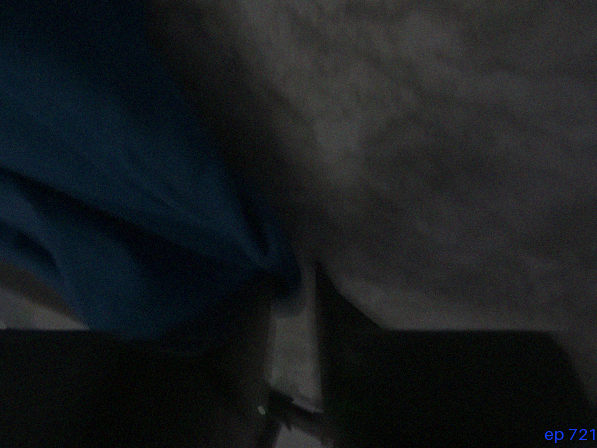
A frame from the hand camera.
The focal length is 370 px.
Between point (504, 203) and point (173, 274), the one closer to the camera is point (504, 203).
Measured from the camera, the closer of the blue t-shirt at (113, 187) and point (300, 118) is point (300, 118).
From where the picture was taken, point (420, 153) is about 4 in away.
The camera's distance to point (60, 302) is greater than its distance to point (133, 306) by 8 in.
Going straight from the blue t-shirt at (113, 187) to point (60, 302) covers 12 in.
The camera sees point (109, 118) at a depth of 4 in.
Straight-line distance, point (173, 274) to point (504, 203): 5 in.
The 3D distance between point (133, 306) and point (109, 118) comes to 3 in.
